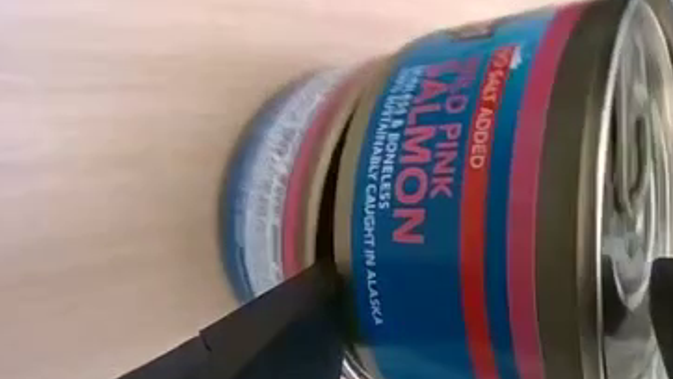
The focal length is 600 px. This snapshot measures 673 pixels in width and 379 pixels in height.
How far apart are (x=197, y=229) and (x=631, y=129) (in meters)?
0.095

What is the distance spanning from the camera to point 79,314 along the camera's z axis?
128 millimetres

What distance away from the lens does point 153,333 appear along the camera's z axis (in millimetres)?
137

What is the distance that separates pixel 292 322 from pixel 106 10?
0.082m

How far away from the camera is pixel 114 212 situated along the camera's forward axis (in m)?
0.131

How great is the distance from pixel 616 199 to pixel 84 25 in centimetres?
10.5

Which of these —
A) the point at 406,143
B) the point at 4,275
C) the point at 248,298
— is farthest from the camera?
the point at 248,298

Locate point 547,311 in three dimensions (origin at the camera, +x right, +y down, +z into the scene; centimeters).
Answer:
(2.9, 1.7, 8.0)

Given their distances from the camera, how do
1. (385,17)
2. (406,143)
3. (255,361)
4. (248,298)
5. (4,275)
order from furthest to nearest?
(385,17) → (248,298) → (4,275) → (406,143) → (255,361)

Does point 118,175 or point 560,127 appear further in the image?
point 118,175

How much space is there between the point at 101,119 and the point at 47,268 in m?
0.030

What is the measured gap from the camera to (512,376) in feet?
0.284

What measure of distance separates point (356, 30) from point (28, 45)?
79mm

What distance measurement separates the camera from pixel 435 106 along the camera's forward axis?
97 mm

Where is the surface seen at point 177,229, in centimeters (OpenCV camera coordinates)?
(-3.4, 0.9, 13.9)

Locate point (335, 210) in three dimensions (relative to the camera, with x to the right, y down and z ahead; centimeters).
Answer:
(0.0, 0.4, 10.5)

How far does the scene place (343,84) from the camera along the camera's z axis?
0.130 meters

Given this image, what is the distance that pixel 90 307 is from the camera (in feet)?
0.425

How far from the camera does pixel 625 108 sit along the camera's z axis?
95 millimetres

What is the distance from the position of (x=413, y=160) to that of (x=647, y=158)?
47 mm

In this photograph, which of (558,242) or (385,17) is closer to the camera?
(558,242)

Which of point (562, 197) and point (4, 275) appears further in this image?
point (4, 275)

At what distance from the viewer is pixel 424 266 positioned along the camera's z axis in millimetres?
91
